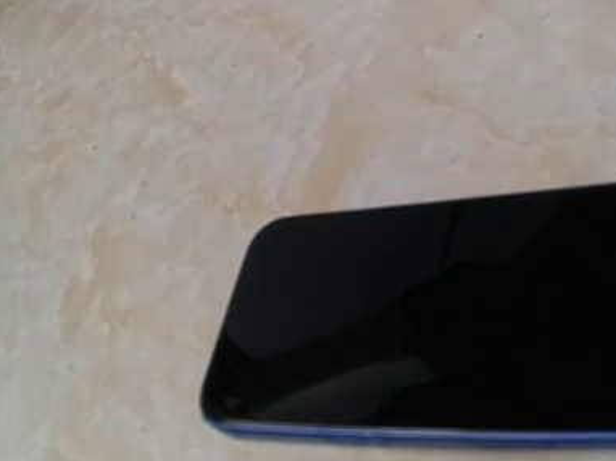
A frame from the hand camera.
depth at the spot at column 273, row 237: 25 centimeters
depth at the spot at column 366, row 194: 26 centimeters
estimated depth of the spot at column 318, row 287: 23 centimeters
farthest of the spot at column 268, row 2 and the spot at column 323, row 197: The spot at column 268, row 2
